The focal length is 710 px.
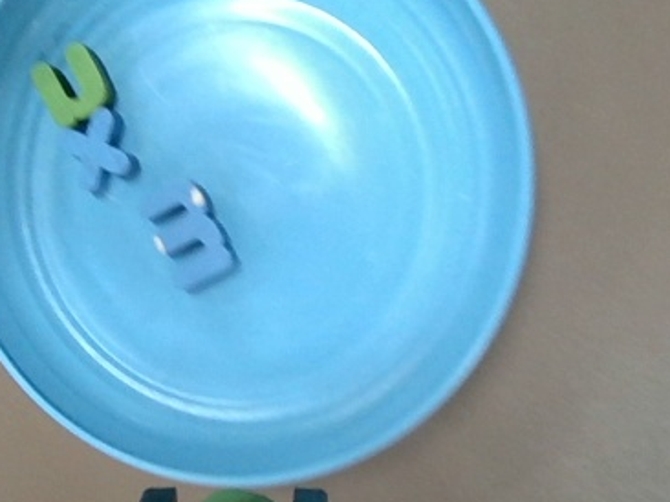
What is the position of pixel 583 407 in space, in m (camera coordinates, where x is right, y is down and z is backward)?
(0.085, 0.054, -0.249)

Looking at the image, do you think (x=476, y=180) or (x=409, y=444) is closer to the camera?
(x=476, y=180)

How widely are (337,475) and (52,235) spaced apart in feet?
0.457

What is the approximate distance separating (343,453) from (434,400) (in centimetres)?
3.5

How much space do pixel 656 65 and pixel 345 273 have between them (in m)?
0.121

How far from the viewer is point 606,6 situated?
239 millimetres

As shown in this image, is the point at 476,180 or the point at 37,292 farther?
the point at 37,292

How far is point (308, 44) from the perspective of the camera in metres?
0.246

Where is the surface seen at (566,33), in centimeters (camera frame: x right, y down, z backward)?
(7.5, -7.0, -24.1)

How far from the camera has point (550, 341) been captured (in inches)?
9.80

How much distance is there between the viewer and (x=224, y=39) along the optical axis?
249 mm

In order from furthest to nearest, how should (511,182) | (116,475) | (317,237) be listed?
(116,475) → (317,237) → (511,182)

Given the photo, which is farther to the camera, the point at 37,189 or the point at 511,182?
the point at 37,189

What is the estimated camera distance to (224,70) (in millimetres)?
250

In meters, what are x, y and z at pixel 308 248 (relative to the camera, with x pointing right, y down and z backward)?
(-0.010, -0.001, -0.251)

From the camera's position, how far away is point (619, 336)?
0.808ft

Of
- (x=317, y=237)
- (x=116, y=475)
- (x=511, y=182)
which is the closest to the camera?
(x=511, y=182)

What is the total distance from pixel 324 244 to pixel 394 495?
96 millimetres

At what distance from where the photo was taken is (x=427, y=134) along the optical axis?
0.241 meters

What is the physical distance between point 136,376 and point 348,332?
0.081m

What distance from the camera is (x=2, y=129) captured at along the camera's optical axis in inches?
9.89

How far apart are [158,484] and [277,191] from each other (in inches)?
4.87

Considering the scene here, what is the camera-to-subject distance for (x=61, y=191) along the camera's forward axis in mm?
258
